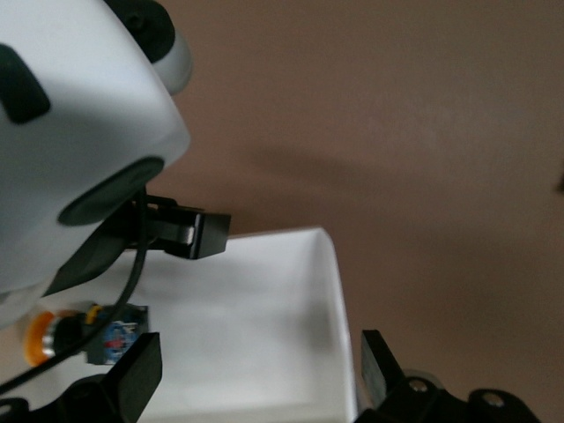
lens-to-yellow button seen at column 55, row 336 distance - 24cm
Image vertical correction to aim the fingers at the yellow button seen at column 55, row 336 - Down
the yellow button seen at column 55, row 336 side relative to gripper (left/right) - Left
